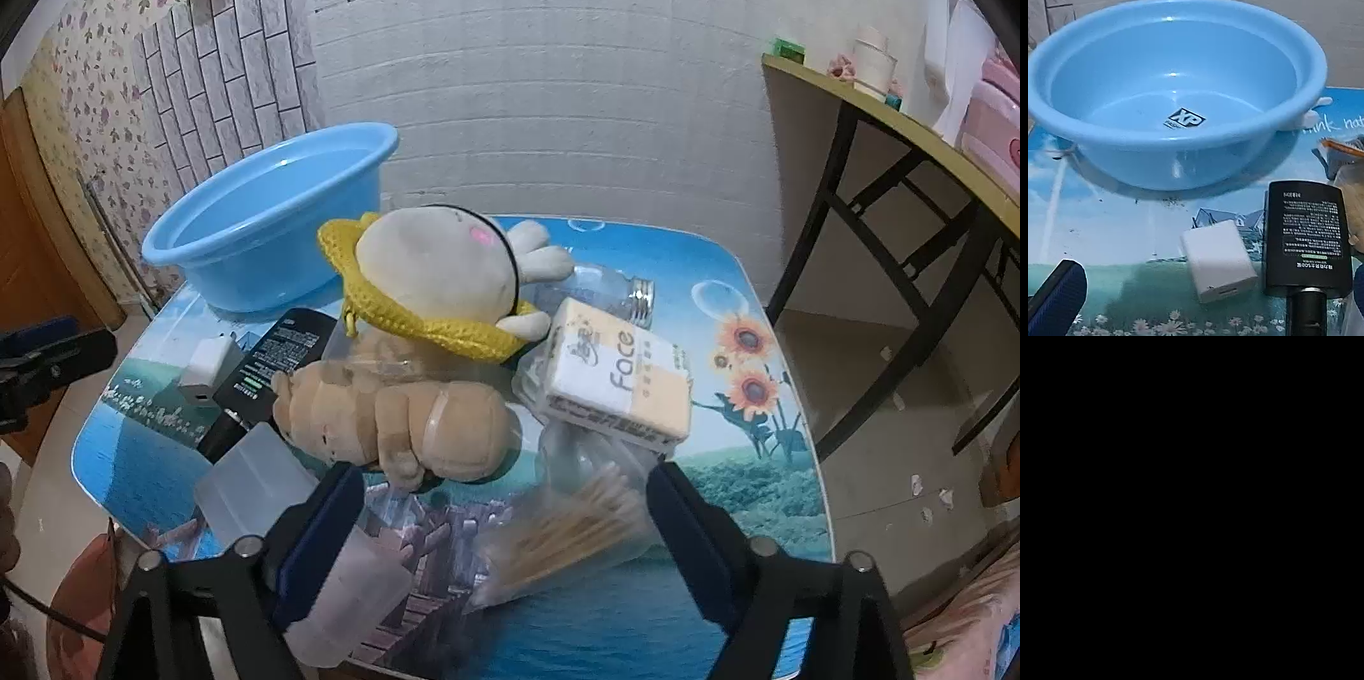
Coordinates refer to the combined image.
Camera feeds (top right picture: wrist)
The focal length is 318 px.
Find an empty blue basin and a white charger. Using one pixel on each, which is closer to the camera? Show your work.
Empty blue basin: at (1173, 94), depth: about 34.2 cm
White charger: at (1225, 261), depth: about 19.3 cm
Compare the depths: 19.3 < 34.2
Answer: white charger
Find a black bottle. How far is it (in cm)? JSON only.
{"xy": [1308, 239], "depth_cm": 20.4}
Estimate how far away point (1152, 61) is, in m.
0.34
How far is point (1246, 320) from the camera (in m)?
0.19
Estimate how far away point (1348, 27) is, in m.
0.78
